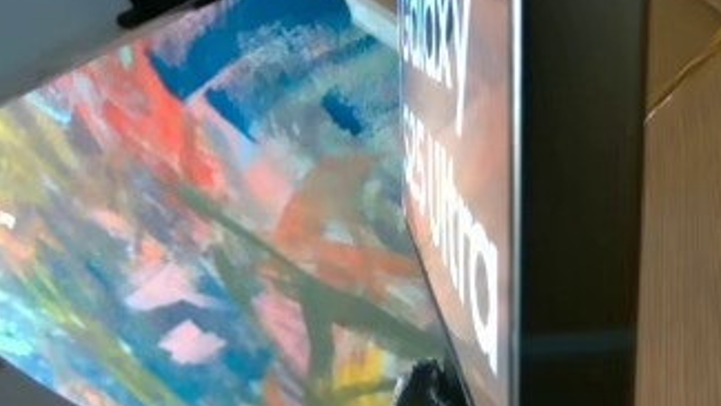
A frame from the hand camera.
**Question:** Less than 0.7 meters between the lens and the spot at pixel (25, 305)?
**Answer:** No.

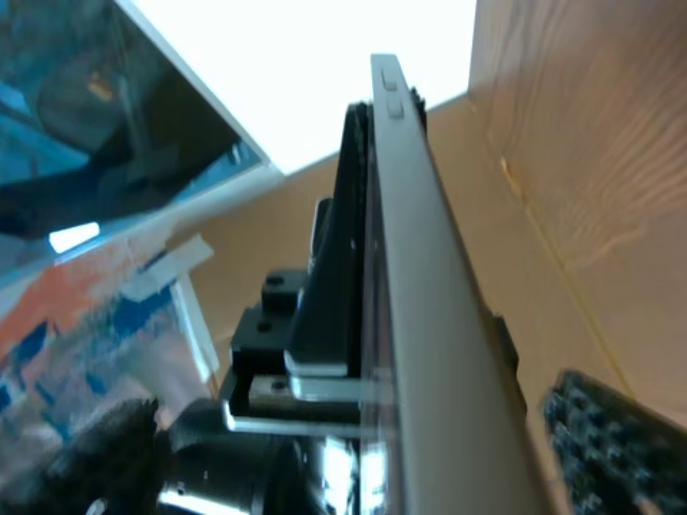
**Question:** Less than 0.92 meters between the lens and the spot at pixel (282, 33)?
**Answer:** Yes.

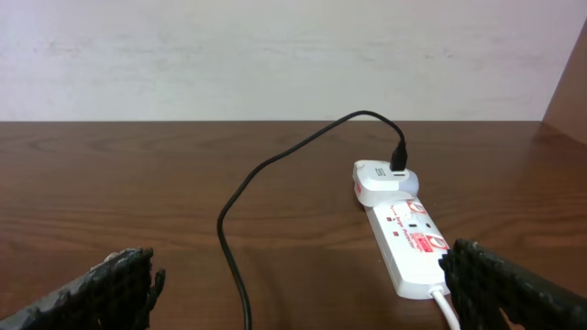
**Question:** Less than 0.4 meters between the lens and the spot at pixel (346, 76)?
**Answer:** No.

